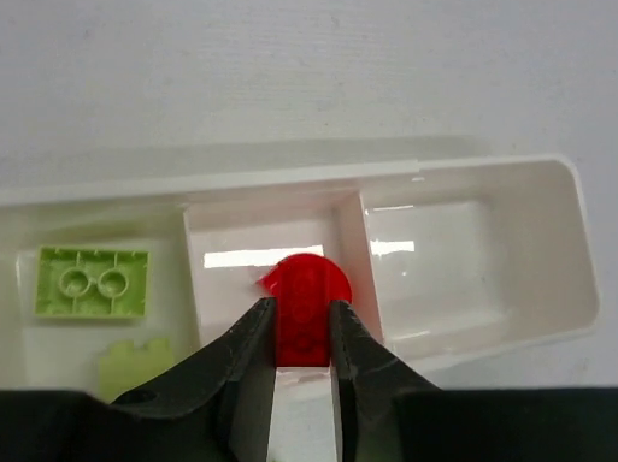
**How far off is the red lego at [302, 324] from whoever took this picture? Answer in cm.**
14.1cm

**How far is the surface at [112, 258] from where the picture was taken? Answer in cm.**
21.9cm

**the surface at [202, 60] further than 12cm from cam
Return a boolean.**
true

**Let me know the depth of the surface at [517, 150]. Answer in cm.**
32.0cm

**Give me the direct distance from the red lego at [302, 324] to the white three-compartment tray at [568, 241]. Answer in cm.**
18.8cm

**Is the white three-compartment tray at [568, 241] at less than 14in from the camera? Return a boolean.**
true

